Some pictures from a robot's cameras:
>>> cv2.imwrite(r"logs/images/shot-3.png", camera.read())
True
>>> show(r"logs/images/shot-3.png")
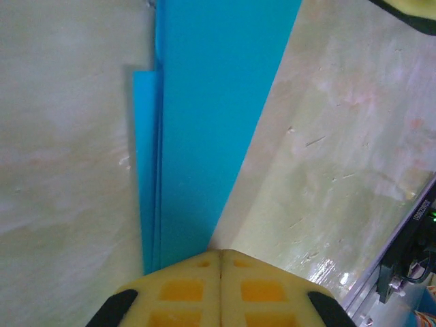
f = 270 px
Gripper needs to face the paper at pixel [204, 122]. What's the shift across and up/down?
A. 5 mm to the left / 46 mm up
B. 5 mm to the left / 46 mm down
A.
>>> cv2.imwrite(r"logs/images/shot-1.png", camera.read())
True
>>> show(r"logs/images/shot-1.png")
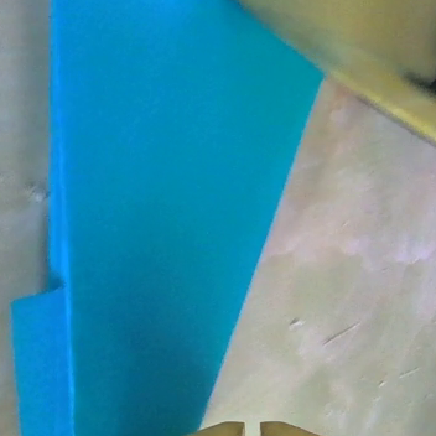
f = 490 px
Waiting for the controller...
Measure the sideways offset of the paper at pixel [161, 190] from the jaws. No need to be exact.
15 mm to the left.
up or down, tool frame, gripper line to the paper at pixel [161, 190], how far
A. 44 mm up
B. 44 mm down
A.
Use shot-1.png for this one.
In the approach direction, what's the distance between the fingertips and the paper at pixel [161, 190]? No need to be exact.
6 mm.
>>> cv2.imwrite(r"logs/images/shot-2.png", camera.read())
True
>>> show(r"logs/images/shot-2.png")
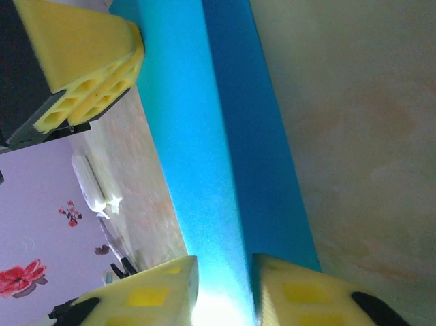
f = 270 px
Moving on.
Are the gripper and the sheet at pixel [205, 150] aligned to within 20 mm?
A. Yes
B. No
B.
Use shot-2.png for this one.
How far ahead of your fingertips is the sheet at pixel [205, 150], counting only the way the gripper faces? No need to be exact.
20 mm.
